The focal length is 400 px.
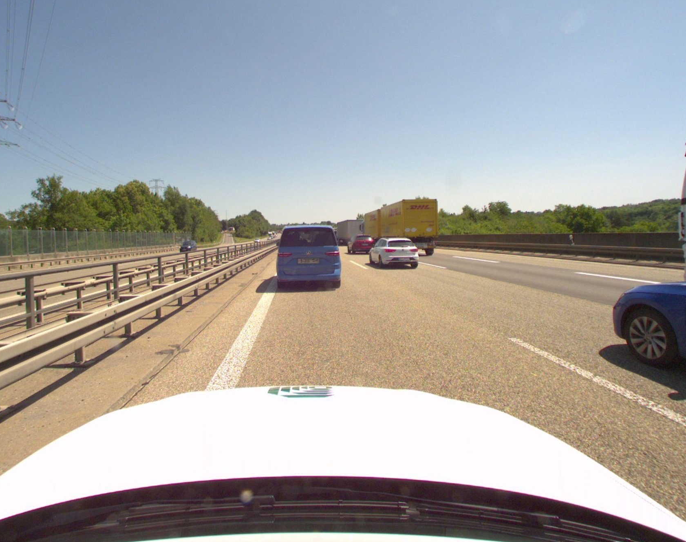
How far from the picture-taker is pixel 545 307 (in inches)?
343

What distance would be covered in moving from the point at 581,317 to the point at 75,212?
8681 centimetres

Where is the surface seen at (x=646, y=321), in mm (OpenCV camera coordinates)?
(3469, 547, 5131)

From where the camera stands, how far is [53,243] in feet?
117

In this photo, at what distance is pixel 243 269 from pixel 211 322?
10.5 m

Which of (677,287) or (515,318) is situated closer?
(677,287)

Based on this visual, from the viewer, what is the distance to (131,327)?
5.75m

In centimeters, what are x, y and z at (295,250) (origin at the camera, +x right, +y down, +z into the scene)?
(-134, -57, 1088)

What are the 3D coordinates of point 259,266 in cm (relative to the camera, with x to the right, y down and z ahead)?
(-416, -23, 1904)

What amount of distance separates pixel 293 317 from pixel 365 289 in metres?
4.11

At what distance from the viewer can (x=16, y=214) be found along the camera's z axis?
64.6 m

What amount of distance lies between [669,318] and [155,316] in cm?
730

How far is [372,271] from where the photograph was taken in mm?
16811

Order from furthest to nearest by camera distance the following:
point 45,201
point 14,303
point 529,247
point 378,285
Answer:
point 45,201 > point 529,247 > point 378,285 > point 14,303

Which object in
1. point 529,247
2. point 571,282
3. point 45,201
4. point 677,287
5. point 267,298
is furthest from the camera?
point 45,201

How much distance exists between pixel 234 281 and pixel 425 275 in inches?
272

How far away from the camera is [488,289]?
11364 millimetres

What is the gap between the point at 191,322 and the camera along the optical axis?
21.6ft

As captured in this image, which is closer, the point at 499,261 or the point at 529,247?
the point at 499,261

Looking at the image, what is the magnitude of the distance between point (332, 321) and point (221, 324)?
1967 mm

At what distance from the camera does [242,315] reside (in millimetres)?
7626

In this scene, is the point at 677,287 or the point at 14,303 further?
the point at 14,303

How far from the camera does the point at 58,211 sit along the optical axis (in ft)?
228
